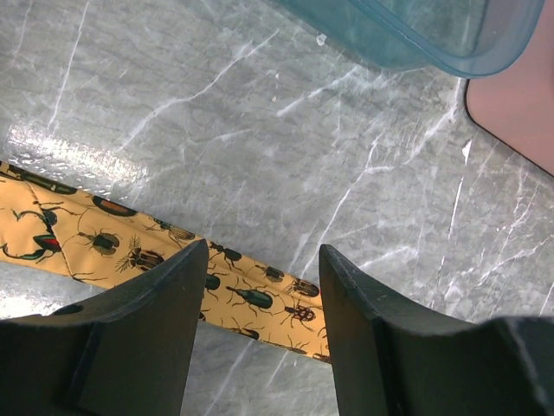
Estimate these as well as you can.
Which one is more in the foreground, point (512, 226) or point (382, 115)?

point (382, 115)

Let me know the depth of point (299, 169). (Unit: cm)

23.9 cm

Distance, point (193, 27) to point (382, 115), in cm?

15.4 cm

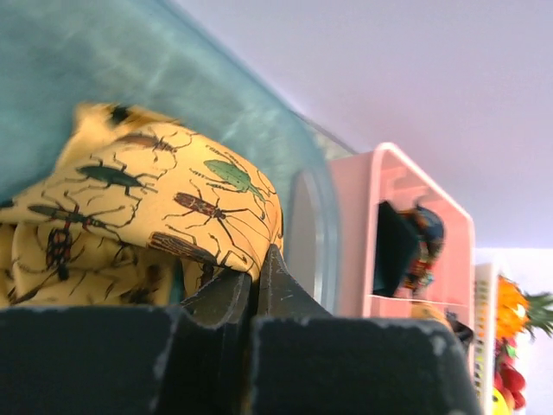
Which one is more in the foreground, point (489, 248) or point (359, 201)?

point (359, 201)

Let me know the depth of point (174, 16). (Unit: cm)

21.6 cm

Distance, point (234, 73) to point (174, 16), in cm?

5.5 cm

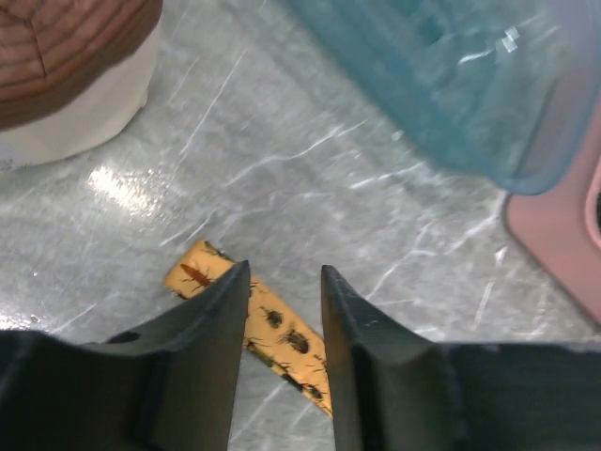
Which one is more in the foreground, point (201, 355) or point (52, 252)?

point (201, 355)

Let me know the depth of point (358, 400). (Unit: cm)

6.0 cm

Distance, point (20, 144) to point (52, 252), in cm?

8.2 cm

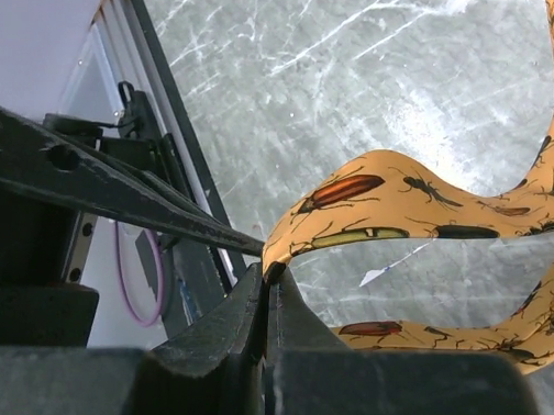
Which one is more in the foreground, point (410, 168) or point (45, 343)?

point (410, 168)

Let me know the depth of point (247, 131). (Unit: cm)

40.1 cm

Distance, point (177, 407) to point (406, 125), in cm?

27.1 cm

